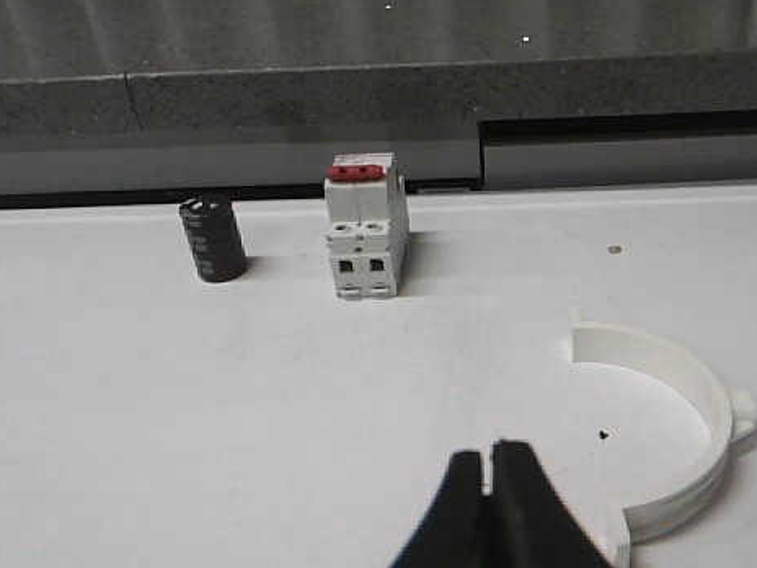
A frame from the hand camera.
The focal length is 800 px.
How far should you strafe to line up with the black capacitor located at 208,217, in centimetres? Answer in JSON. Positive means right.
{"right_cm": -16.5}
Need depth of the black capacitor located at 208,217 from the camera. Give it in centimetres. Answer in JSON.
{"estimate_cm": 46.6}
